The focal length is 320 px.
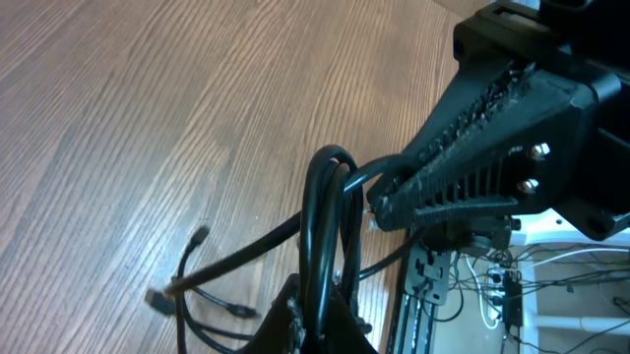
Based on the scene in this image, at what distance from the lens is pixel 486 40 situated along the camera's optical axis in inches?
5.23

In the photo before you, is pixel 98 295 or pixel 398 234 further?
pixel 398 234

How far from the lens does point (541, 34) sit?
12.3 centimetres

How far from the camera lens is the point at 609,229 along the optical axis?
0.400 ft

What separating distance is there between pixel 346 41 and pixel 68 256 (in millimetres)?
542

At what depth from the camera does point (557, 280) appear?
151.4 cm

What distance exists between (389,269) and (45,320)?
0.417 meters

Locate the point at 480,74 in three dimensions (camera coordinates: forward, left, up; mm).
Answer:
(125, -65, 41)

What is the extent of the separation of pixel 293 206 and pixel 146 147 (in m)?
0.214

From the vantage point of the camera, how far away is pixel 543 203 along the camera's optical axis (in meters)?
0.133

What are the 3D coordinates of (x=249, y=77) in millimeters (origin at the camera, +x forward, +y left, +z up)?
(509, 106, 160)

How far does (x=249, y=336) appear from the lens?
15.23 inches

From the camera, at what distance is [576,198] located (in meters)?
0.130

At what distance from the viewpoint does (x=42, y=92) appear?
0.405 m

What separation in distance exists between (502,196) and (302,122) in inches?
15.82

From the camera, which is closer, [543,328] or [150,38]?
[150,38]

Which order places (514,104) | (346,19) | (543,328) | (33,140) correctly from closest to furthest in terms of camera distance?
1. (514,104)
2. (33,140)
3. (346,19)
4. (543,328)
